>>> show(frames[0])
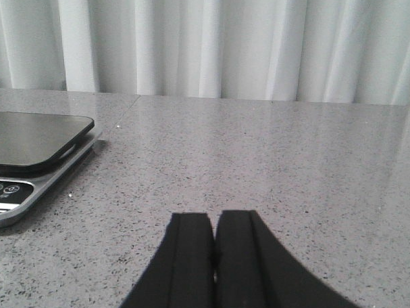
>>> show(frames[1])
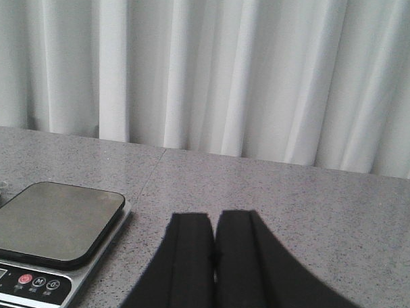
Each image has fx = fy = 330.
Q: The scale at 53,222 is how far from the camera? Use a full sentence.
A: Relative to the camera, the scale at 53,222 sits at a depth of 39.6 centimeters.
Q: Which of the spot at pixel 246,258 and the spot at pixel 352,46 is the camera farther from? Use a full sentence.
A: Of the spot at pixel 246,258 and the spot at pixel 352,46, the more remote from the camera is the spot at pixel 352,46.
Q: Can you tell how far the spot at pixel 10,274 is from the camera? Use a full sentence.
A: In camera coordinates, the spot at pixel 10,274 has a depth of 33.7 centimeters.
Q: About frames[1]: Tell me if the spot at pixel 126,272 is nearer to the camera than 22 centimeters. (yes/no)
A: No
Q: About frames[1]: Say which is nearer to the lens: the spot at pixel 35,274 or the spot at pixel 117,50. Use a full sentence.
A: Between the spot at pixel 35,274 and the spot at pixel 117,50, the one more in the foreground is the spot at pixel 35,274.
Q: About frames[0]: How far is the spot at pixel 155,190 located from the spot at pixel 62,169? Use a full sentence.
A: The 3D distance between the spot at pixel 155,190 and the spot at pixel 62,169 comes to 9.1 centimeters.
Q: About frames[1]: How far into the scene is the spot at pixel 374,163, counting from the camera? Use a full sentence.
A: The camera sees the spot at pixel 374,163 at a depth of 73.3 centimeters.
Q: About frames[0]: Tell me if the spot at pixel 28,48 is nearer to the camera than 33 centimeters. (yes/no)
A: No
